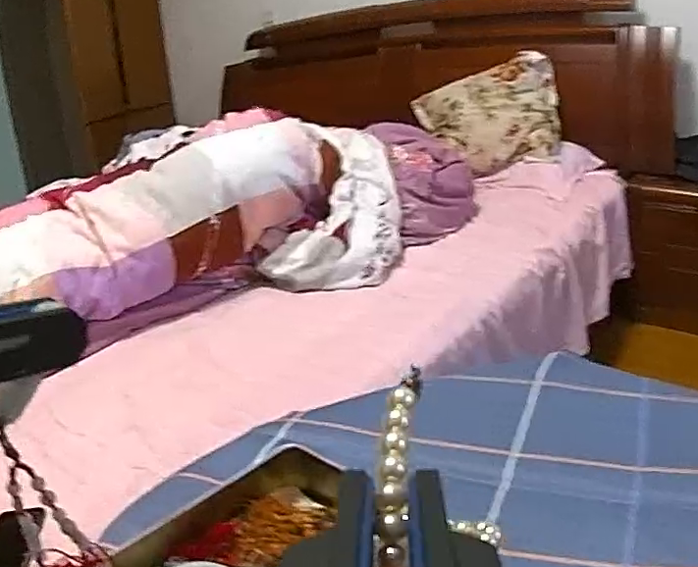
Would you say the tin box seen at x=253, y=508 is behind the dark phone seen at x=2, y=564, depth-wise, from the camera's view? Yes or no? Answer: No
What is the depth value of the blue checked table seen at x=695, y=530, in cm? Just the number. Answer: 30.7
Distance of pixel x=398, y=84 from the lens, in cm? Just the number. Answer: 217.1
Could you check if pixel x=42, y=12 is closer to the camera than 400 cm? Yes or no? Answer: Yes
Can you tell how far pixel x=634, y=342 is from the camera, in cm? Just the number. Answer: 163.7
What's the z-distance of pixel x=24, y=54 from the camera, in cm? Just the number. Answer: 295.5
